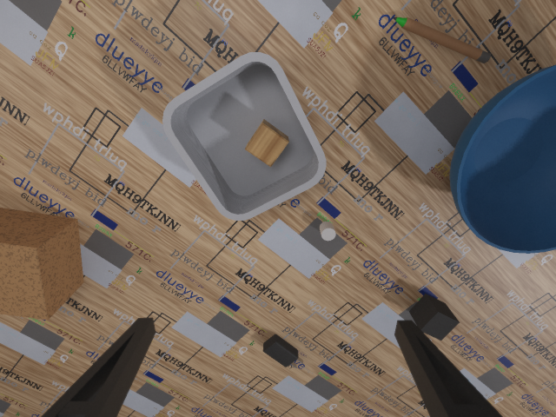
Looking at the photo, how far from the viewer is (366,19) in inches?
10.95

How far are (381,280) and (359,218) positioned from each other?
0.096m

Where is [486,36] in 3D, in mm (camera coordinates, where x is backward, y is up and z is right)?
(-284, 162, 195)

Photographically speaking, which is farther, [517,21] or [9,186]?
[9,186]

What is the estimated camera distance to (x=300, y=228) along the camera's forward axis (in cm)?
36.2

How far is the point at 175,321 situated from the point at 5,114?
1.010 ft

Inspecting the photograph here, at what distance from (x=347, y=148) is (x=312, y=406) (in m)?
0.418

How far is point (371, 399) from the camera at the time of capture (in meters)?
0.482

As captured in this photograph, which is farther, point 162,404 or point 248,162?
point 162,404

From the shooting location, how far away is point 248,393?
1.565 ft

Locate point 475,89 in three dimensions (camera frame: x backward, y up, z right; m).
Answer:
(-0.302, 0.119, 0.197)

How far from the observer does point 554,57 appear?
0.954 ft

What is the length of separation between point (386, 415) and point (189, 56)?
591mm

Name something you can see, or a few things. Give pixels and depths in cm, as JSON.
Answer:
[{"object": "bowl", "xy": [511, 167], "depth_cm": 32.9}, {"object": "bin", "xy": [229, 129], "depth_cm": 31.4}, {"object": "plug", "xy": [281, 351], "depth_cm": 41.9}, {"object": "block", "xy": [267, 142], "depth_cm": 28.9}, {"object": "pen", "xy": [443, 39], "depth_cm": 27.7}, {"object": "cap", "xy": [327, 231], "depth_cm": 34.4}]

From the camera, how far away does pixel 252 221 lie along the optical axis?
359 millimetres

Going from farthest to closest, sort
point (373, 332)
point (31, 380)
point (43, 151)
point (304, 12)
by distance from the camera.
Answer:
point (31, 380)
point (373, 332)
point (43, 151)
point (304, 12)

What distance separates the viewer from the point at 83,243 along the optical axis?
37.0 centimetres

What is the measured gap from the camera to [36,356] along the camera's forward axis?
0.444 meters
